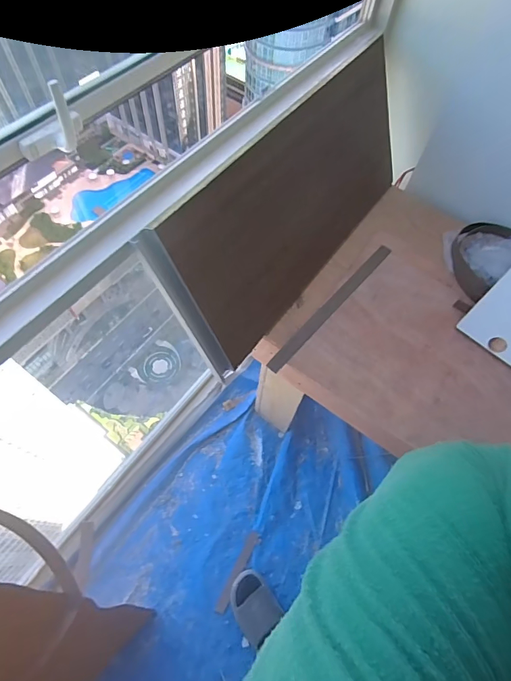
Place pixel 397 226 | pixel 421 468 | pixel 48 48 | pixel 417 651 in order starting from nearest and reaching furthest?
pixel 417 651 → pixel 421 468 → pixel 48 48 → pixel 397 226

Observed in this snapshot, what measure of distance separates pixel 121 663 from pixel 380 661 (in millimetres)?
1388

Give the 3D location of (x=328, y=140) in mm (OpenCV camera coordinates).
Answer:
(154, -423, 841)

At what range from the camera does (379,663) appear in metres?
0.13

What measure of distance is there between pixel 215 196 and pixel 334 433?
1029mm

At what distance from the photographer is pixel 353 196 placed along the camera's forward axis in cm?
97.9

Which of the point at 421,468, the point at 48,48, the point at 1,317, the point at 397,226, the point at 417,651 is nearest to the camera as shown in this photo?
the point at 417,651

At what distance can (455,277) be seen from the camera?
94.6cm

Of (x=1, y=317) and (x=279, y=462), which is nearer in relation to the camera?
(x=1, y=317)

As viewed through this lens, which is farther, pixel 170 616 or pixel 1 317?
pixel 170 616

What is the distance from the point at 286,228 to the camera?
2.680ft

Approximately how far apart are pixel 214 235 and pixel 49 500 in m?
1.27

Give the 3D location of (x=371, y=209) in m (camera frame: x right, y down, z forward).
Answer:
(0.310, -0.352, 1.063)

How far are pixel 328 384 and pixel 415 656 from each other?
69.1 centimetres

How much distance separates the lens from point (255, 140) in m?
0.67

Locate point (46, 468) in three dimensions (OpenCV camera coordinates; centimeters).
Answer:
(-77.6, 47.5, 147.1)

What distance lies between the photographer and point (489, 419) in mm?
797

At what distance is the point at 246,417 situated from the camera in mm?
1418

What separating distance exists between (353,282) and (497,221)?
1.581 ft

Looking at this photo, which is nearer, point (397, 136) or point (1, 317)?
point (1, 317)

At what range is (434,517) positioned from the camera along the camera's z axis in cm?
16.9

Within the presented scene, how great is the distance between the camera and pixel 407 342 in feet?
2.84

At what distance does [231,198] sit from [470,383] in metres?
0.61
